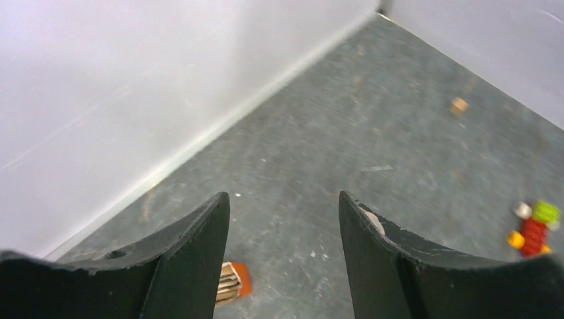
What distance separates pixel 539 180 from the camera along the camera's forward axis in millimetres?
602

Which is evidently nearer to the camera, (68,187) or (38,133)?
(38,133)

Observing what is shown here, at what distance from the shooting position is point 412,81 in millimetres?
722

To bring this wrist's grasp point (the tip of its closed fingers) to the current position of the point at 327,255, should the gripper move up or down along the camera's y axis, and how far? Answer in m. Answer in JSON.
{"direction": "down", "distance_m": 0.171}

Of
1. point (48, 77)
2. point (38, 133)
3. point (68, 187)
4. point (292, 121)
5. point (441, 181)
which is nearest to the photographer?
point (48, 77)

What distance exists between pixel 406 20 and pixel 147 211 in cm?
83.8

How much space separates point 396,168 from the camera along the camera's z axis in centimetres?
63.4

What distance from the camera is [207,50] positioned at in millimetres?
544

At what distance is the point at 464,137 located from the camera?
65.2cm

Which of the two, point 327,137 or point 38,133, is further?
point 327,137

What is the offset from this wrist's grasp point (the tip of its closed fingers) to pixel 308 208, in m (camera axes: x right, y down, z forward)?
(0.048, 0.083, 0.463)

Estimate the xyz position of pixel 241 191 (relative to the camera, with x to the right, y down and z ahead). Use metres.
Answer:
(-0.099, 0.069, 0.637)

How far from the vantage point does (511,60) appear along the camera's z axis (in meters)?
0.67

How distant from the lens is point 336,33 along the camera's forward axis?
0.78 m

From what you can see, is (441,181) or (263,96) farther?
(263,96)

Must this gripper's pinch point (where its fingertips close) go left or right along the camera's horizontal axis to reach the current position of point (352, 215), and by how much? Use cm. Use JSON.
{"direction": "right", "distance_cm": 2.9}

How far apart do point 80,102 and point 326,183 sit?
1.545ft

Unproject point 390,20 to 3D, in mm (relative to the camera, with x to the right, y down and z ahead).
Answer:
(294, -396, 808)

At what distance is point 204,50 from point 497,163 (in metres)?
0.66

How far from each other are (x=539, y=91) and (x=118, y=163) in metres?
0.95

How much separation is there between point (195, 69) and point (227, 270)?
0.37 metres

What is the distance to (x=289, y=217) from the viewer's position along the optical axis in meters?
0.61

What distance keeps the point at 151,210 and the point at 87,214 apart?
132mm

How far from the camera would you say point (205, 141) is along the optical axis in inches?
27.26

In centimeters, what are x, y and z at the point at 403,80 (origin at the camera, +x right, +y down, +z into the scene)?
(29.6, -20.4, 72.6)

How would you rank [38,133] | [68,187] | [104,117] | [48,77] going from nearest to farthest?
1. [48,77]
2. [38,133]
3. [104,117]
4. [68,187]

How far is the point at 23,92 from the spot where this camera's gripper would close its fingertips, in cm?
44.1
